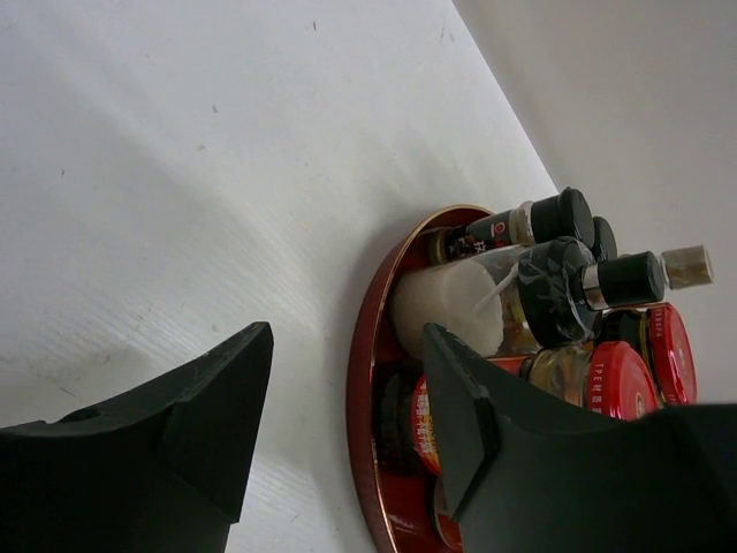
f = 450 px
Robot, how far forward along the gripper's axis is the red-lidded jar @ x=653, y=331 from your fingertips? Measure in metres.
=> About 0.059 metres along the axis.
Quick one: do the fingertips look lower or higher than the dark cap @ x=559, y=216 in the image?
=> The fingertips are lower in the image.
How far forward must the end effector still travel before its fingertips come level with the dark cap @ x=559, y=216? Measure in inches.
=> Something like 4.6 inches.
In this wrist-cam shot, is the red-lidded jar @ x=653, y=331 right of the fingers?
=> yes
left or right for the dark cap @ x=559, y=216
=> From what I can see, right.
